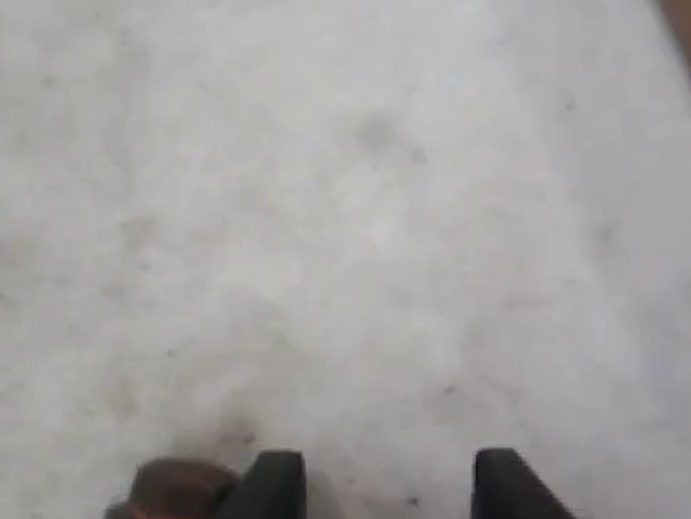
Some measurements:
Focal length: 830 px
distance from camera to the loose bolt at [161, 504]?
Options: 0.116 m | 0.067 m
0.116 m
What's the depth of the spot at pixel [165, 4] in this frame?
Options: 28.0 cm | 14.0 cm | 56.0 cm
14.0 cm
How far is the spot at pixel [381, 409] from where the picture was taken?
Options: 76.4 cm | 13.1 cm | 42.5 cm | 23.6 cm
13.1 cm
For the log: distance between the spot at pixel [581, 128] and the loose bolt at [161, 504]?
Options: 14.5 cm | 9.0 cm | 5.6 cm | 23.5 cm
9.0 cm
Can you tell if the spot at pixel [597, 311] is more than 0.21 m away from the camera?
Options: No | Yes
No
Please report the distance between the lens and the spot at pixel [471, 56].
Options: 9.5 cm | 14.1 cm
14.1 cm
